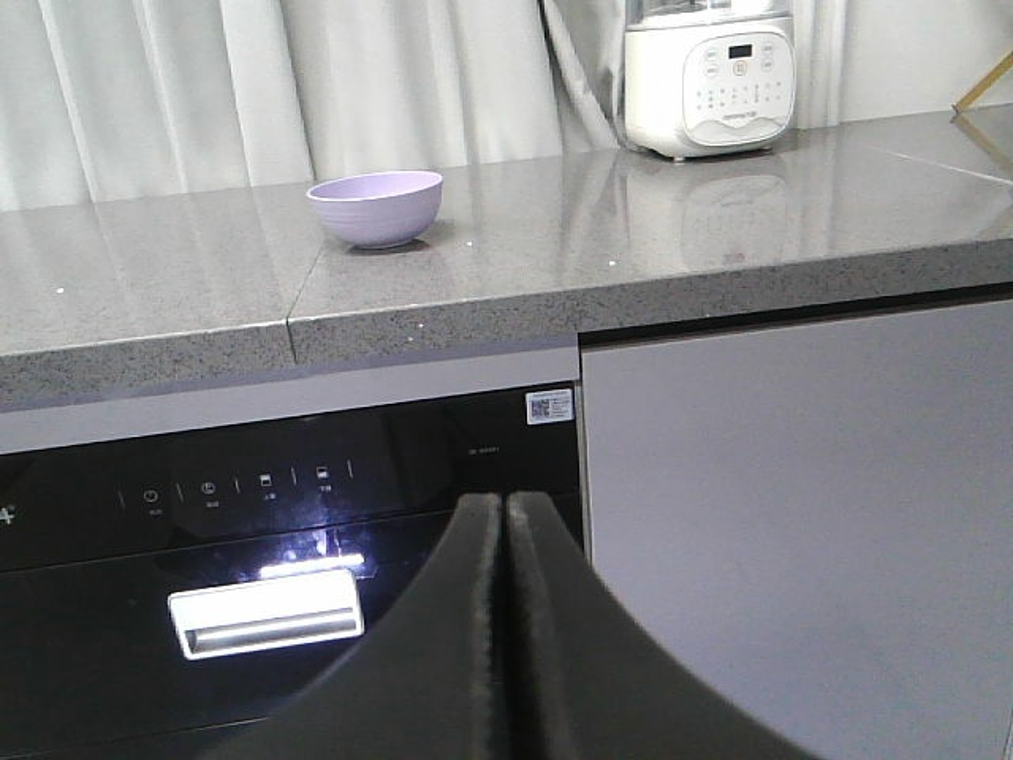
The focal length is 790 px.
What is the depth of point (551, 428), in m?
0.69
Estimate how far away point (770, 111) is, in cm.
101.1
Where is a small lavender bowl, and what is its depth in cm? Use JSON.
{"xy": [377, 209], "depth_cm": 72.6}
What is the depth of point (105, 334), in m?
0.61
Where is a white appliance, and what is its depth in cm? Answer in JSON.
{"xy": [708, 62], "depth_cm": 97.5}
